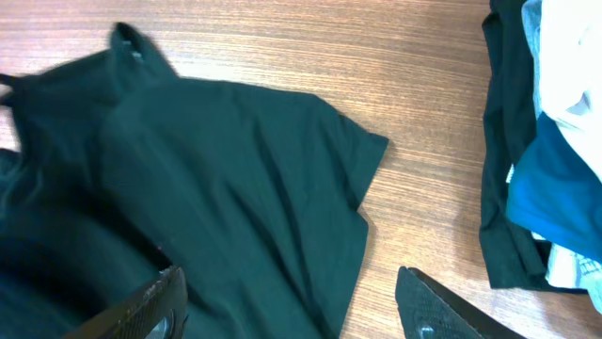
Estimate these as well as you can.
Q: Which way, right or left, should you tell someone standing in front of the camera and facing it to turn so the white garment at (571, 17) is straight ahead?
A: left
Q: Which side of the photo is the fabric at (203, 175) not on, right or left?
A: right
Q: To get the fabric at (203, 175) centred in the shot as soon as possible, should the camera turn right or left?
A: left
